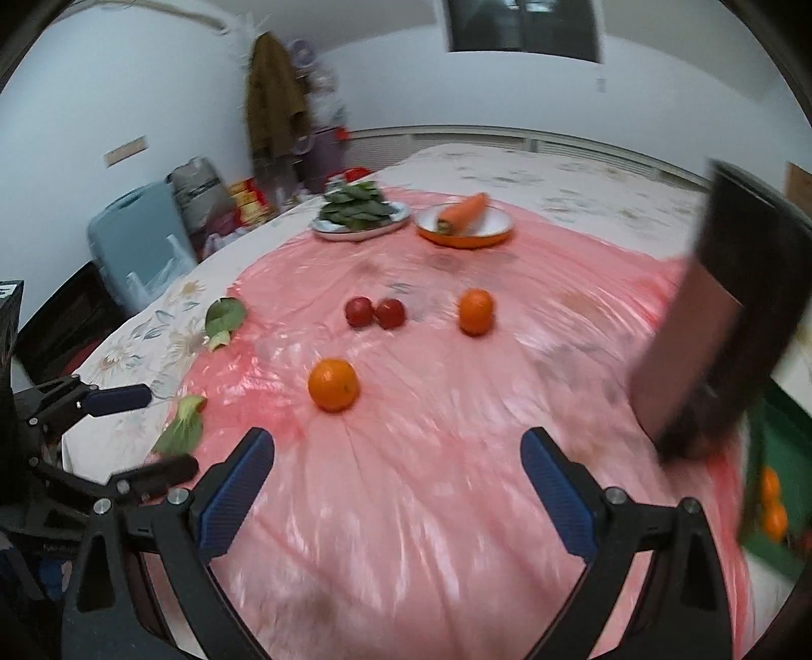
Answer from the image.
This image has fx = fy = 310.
Where in the image can you see any red fruits? Return JSON. -> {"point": [392, 314]}
